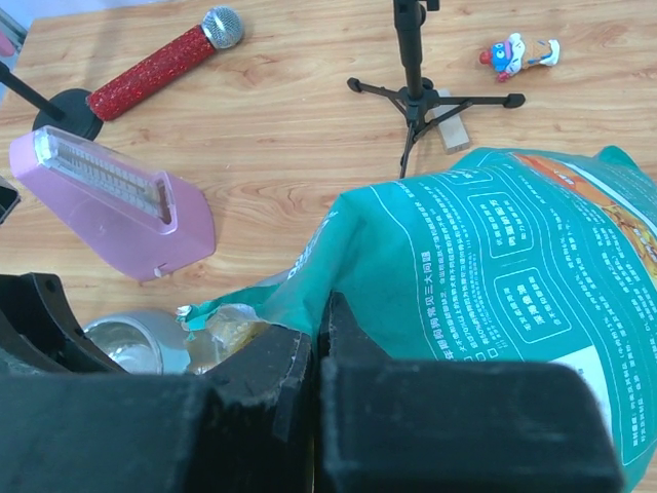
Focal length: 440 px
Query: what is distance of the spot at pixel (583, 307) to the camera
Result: around 5.9 in
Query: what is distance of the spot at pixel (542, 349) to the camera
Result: around 5.6 in
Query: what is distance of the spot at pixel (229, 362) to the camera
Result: around 3.5 in
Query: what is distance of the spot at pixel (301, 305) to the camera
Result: around 4.5 in
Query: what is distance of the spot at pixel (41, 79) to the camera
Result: around 27.3 in
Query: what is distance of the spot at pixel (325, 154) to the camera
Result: around 20.3 in
